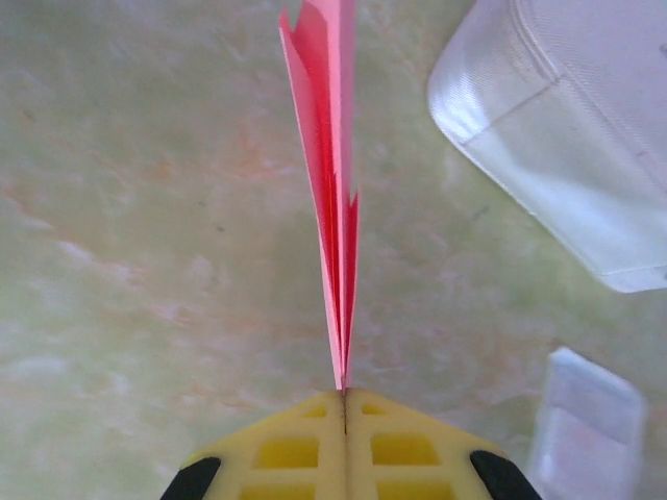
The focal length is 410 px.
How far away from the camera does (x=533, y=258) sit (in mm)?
308

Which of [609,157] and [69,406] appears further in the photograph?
[609,157]

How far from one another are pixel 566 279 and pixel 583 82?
0.512 feet

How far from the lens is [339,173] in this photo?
9.6 centimetres

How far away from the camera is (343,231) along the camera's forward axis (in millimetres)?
95

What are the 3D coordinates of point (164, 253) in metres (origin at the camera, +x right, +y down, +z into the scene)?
(-0.090, 0.002, 0.212)

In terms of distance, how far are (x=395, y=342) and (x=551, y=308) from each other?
0.138 m

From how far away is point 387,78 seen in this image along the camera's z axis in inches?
11.39

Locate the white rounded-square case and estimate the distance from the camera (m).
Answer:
(584,125), 0.231 m

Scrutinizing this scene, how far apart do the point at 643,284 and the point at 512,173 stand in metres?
0.138

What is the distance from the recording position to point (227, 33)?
0.250 meters

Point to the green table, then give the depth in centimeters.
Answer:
[125,260], 20.4 centimeters

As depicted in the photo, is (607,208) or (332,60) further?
(607,208)

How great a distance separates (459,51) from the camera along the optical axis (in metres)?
0.270

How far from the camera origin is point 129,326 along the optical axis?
7.84 inches

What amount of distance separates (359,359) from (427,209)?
113 millimetres

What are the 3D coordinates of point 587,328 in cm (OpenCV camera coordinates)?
(19.7, 6.1, 31.5)

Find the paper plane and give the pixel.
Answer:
(331, 208)

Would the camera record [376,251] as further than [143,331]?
Yes

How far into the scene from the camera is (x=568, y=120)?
233mm
